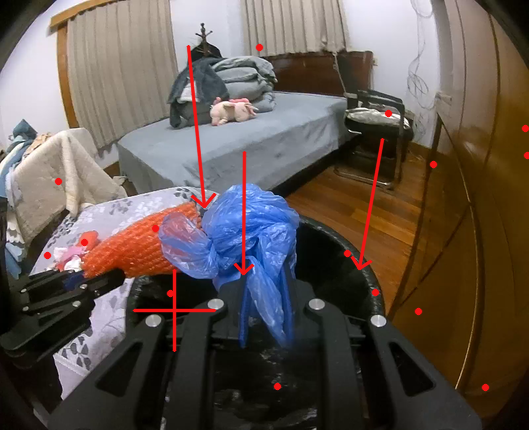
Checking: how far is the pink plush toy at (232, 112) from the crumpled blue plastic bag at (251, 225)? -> 1.232m
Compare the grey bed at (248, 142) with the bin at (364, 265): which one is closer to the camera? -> The bin
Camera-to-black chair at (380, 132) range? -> 1.063m
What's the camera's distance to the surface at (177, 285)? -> 0.284m
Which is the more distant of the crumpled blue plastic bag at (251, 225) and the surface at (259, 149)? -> The surface at (259, 149)
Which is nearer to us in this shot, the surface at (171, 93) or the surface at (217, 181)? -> The surface at (217, 181)
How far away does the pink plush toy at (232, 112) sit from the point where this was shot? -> 1.143m
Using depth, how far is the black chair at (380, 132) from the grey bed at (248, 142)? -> 0.853m
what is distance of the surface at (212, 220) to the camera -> 0.132m
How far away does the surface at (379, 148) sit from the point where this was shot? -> 1.609m
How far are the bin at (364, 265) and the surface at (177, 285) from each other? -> 0.277m
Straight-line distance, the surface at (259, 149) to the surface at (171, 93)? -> 0.951m
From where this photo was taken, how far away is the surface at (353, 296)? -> 0.243m
